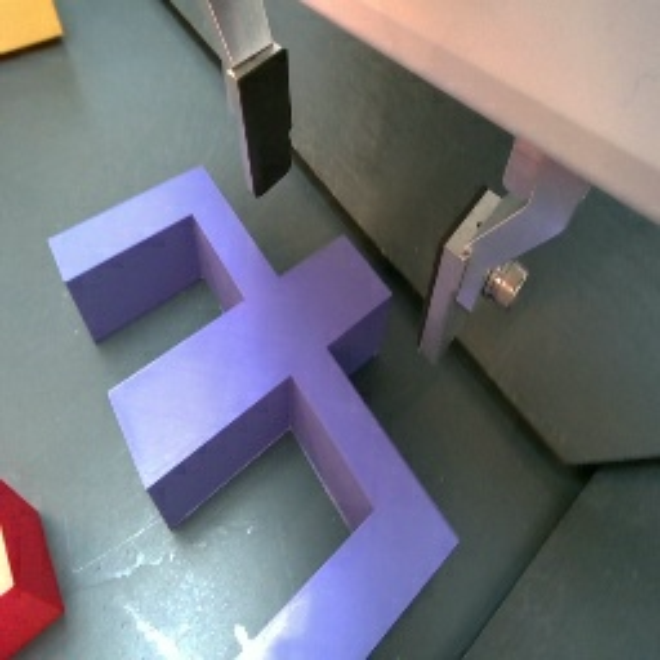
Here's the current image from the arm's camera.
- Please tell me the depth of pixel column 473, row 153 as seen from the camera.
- approximately 17.7 cm
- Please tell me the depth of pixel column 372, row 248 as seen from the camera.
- approximately 21.0 cm
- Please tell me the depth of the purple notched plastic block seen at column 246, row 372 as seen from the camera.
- approximately 13.7 cm
